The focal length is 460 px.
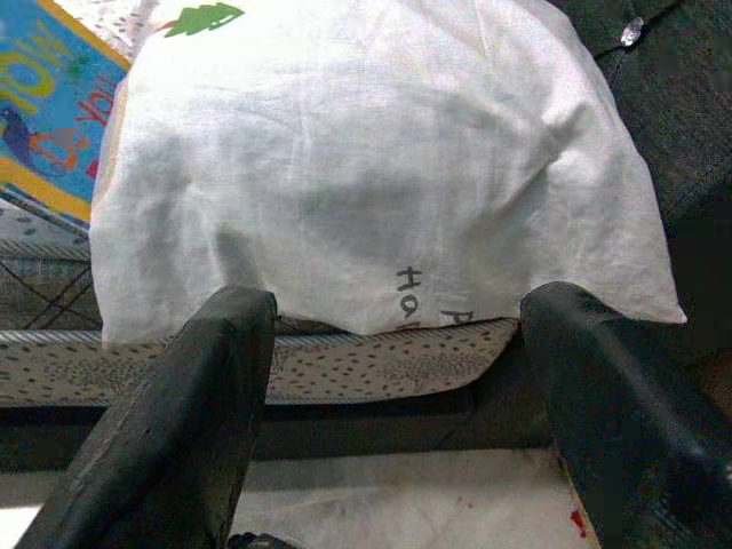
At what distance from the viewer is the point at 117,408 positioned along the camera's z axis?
60 millimetres

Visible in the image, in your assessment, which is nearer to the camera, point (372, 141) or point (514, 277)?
point (372, 141)

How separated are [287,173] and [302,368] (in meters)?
0.219

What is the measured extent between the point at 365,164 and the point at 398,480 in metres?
0.543

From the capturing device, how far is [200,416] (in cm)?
6.1

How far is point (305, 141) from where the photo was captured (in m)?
0.253

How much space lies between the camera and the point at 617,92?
32.5cm

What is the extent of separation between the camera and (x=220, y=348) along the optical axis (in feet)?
0.230

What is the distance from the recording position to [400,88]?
0.254 m

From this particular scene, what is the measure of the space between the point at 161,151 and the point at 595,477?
0.852ft

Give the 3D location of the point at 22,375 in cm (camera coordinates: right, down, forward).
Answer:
(-28.8, 8.8, 38.7)

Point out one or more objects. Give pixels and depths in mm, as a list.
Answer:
- pillow (378, 161): 258 mm

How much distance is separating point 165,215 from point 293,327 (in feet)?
0.427

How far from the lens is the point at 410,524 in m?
0.633

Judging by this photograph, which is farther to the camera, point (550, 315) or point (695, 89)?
point (695, 89)

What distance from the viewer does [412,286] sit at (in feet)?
1.002

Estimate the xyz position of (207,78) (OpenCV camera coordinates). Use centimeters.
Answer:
(-8.8, -10.5, 25.4)

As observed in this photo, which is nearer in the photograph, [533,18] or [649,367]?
[649,367]
